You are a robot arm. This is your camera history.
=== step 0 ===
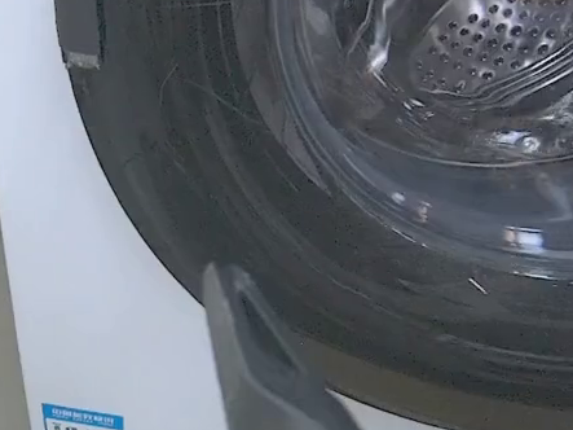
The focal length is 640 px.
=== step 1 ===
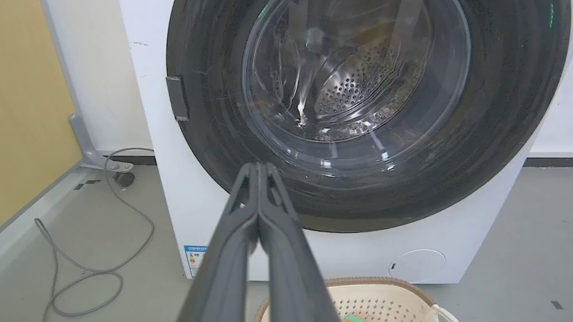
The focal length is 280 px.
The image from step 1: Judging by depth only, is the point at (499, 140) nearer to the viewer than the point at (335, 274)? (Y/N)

Y.

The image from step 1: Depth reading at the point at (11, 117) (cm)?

Roughly 67.7 centimeters.

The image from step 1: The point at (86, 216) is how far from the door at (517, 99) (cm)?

Somewhere around 108.3 centimeters.

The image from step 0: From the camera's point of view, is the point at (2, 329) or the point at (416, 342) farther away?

That's the point at (2, 329).

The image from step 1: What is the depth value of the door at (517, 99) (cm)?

About 36.7 centimeters.

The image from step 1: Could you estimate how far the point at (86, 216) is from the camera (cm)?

It's 83.9 centimeters away.

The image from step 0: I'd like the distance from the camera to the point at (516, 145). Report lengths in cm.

Approximately 41.7 centimeters.

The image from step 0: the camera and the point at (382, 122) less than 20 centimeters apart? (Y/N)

N.

